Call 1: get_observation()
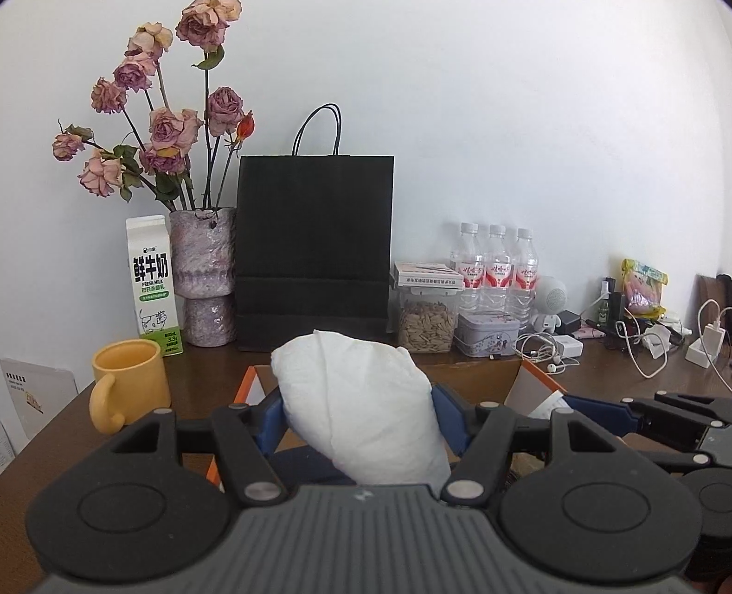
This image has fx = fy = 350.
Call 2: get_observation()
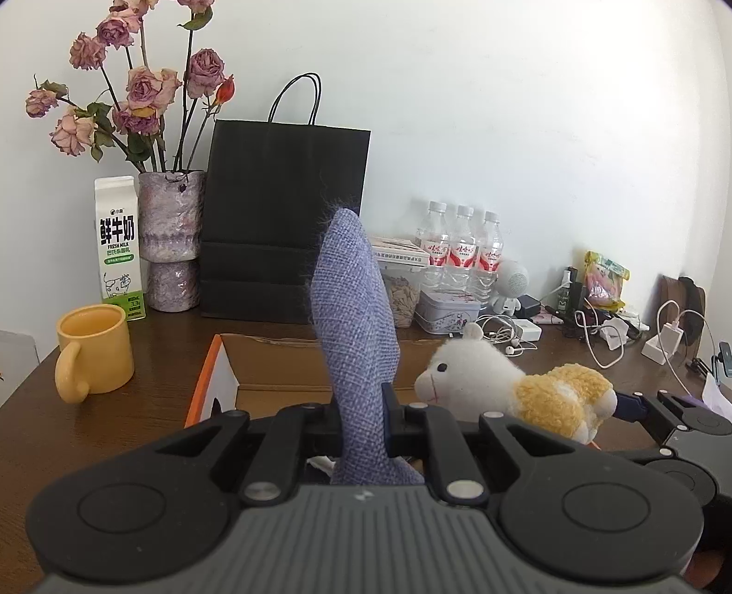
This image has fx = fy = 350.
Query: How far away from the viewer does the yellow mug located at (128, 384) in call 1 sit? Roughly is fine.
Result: I'd say 311 millimetres.
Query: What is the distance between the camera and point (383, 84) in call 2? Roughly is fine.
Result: It's roughly 574 millimetres from the lens.
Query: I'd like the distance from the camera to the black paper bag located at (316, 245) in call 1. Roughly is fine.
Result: 544 millimetres.
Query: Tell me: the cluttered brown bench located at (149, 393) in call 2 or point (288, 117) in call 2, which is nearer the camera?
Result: The cluttered brown bench located at (149, 393) in call 2 is the nearer one.
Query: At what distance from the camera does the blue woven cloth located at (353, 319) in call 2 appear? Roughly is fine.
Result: Depth: 111 millimetres.
